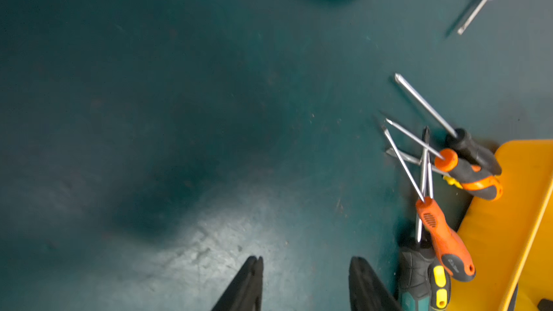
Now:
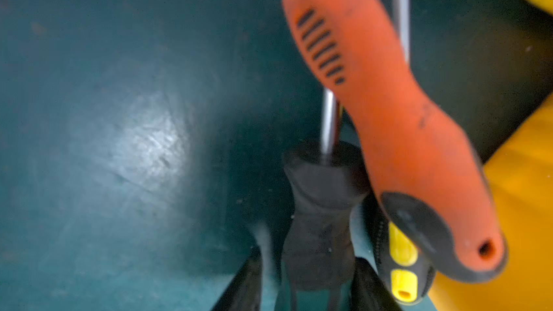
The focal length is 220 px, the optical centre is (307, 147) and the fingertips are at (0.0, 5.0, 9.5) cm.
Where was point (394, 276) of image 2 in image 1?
[438, 293]
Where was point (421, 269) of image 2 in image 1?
[447, 287]
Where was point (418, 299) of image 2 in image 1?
[446, 305]
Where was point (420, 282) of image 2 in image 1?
[447, 294]
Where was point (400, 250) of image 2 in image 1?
[440, 283]
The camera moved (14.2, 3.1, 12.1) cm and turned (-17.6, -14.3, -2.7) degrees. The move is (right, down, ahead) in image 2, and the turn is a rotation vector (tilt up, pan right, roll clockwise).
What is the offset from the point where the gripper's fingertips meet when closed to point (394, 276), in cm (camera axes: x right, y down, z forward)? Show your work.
In image 1: (438, 293)
Lens distortion: small
Without the rotation = (438, 293) rotated by (17.6, 14.3, 2.7) degrees = (491, 234)
Disparity in x = 491 − 394 = 97 px
Pixels from centre = 491 − 307 = 184 px
Depth = (focal length × move right − pixels from centre × move ahead) / disparity = (220 × 14.2 − 184 × 12.1) / 97 = (3124 − 2226.4) / 97 = 897.6 / 97 = 9.3 cm
Right of the camera ≈ 3.7 cm
Down from the camera ≈ 5.2 cm
Offset = (right, down, depth) − fingertips = (3.7, 5.2, 9.3) − (0.0, 5.0, 9.5) = (3.7, 0.2, -0.2) cm
Would the fingertips close on that exact spot? maybe
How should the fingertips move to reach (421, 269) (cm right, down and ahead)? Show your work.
In image 1: (447, 287)
Lens distortion: small, but non-square pixels can throw off triangulation
Estimated depth ≈ 8.3 cm
Right of the camera ≈ 4.3 cm
Down from the camera ≈ 4.3 cm
Offset = (right, down, depth) − fingertips = (4.3, 4.3, 8.3) − (0.0, 5.0, 9.5) = (4.3, -0.7, -1.2) cm
Would the fingertips close on that exact spot? maybe
